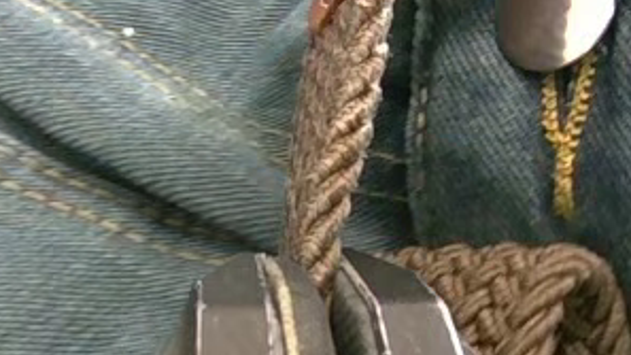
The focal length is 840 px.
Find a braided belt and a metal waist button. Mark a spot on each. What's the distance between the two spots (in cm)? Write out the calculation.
Braided belt: at (343, 79), depth ≈ 9.2 cm
Metal waist button: at (557, 9), depth ≈ 11.5 cm
Offset across the image ≈ 3.6 cm
Depth offset = 11.5 - 9.2 = 2.3 cm
Distance = sqrt(offset across the image^2 + depth offset^2) = sqrt(3.6^2 + 2.3^2) = 4.3 cm
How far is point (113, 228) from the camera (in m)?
0.139
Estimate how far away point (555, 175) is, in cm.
11.2
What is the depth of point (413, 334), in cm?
6.9
